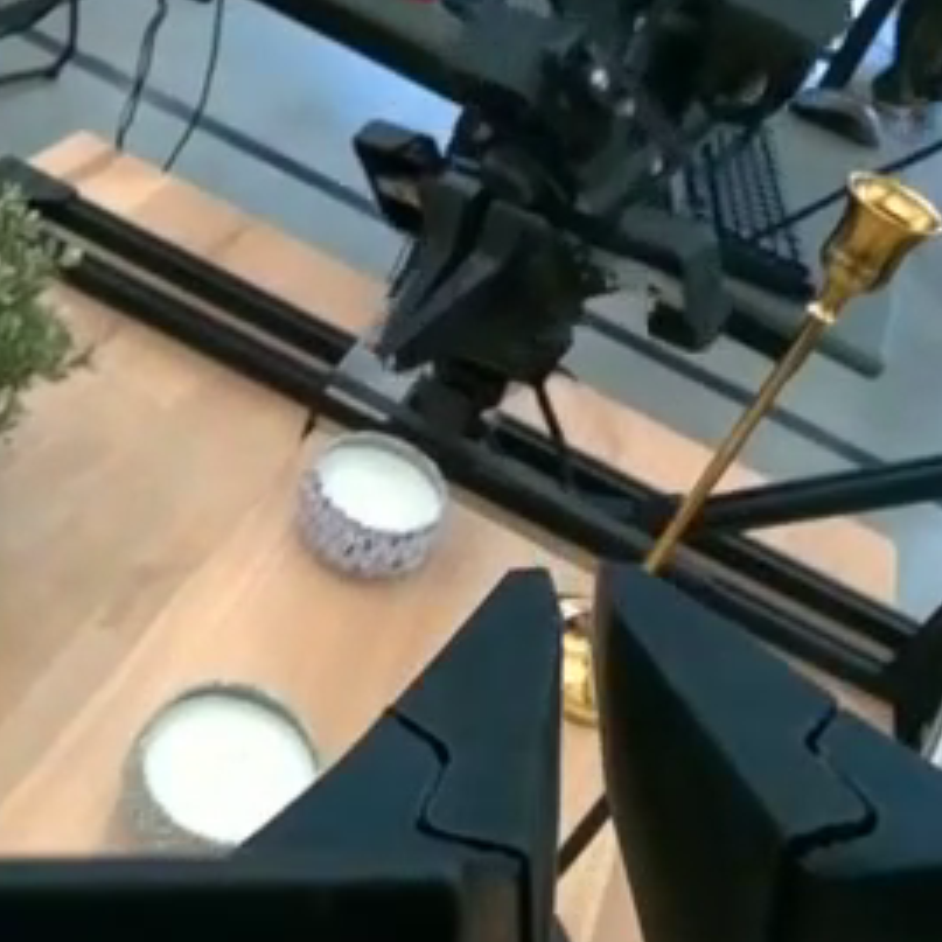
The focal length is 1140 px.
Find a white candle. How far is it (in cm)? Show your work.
Position in the image: (229, 765)
Edge pixels: (166, 817), (272, 711)
Apparent size = sqrt((272 - 166)**2 + (817 - 711)**2) = 150 px
Actual size ~ 4.9 cm
Distance from the camera = focal length * actual size / apparent size = 1140 * 4.9 / 150 = 37.2 cm
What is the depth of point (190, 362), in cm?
78.2
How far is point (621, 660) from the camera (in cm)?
9.1
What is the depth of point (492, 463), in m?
0.766
